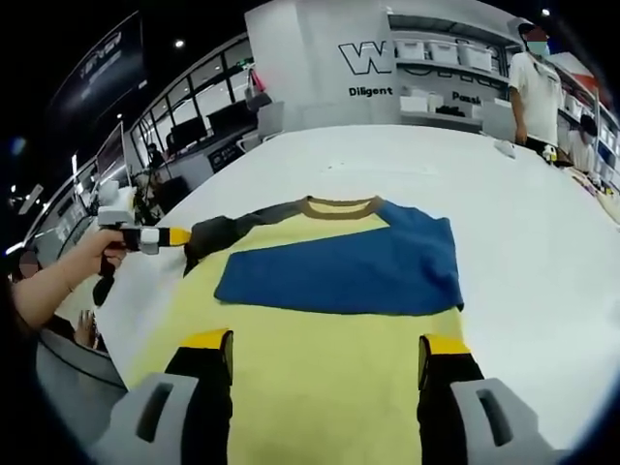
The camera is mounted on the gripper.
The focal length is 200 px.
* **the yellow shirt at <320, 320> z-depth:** 19 cm
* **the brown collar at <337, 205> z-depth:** 34 cm
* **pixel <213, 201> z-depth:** 47 cm
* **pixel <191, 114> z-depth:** 301 cm
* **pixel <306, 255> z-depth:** 26 cm
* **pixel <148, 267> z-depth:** 32 cm
